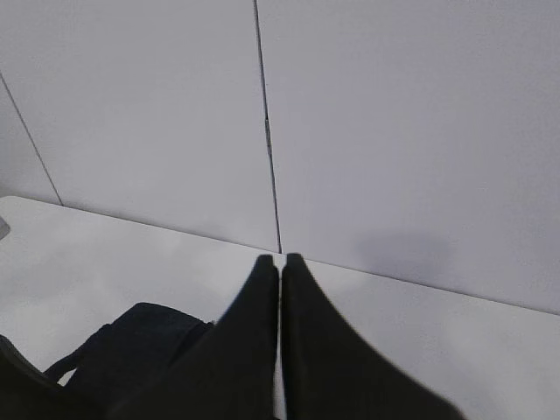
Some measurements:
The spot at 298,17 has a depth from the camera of 377 mm.
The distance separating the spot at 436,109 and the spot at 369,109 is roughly 59 mm.
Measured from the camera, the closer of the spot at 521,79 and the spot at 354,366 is the spot at 354,366.
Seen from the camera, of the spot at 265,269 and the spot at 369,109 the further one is the spot at 369,109.
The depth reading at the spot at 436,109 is 384 mm.
